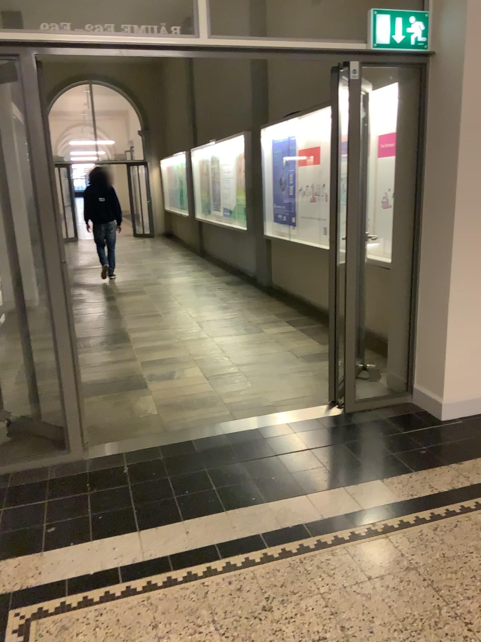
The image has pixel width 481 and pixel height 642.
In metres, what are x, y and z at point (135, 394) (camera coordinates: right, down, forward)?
(-0.76, 0.58, 3.90)

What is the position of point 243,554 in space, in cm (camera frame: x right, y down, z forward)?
(1, 98, 218)

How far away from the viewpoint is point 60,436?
323cm

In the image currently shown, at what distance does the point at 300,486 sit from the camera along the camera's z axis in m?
2.65

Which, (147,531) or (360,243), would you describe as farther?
(360,243)

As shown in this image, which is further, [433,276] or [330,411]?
[330,411]

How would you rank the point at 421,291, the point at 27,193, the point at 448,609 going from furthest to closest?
the point at 421,291 → the point at 27,193 → the point at 448,609

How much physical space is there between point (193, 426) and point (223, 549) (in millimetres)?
1196

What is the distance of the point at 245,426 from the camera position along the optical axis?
333 cm

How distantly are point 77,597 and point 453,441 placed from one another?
6.89 ft

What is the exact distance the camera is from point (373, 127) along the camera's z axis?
3.55 meters

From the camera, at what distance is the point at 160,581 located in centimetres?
205

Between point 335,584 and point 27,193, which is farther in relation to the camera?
point 27,193

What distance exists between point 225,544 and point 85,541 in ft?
2.00

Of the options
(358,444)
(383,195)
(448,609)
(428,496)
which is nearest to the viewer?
(448,609)

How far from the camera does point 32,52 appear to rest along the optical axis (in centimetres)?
254

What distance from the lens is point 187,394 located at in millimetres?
3875

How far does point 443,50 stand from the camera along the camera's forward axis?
9.60 ft

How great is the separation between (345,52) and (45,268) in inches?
79.3

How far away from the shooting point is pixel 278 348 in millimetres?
4820

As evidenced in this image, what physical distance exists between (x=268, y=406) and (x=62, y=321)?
1498mm

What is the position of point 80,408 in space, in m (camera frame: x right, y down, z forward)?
(-1.09, 0.65, 3.65)

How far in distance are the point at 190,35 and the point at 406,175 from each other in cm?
159
